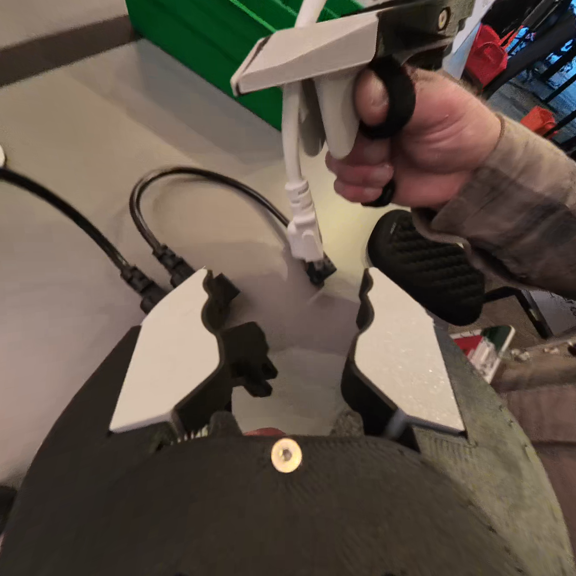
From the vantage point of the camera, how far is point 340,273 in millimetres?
301

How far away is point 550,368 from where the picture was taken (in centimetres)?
15.1

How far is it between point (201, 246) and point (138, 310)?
0.283 feet

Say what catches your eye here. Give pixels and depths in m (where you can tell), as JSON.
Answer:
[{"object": "white cord", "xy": [294, 156]}, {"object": "black connector", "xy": [319, 271], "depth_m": 0.264}, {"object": "grey bench", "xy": [62, 218], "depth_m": 0.224}]

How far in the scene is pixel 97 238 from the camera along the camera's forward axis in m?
0.201

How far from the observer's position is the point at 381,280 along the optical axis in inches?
4.37

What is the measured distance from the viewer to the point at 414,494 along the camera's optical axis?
44mm

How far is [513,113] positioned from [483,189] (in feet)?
15.827

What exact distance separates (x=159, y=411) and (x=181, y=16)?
0.440 metres

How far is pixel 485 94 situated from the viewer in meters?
1.711

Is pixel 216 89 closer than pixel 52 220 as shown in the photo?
No

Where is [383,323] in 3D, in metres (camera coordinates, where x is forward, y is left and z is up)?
(0.087, -0.034, -0.013)

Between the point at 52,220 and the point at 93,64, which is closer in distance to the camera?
the point at 52,220

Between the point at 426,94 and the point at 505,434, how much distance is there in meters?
0.175

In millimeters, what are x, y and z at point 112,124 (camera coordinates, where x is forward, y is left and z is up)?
(275, 200, 187)

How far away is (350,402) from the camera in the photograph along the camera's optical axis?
0.244 ft

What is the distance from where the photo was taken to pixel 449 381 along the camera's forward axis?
0.222 feet

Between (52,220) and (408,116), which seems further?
(52,220)
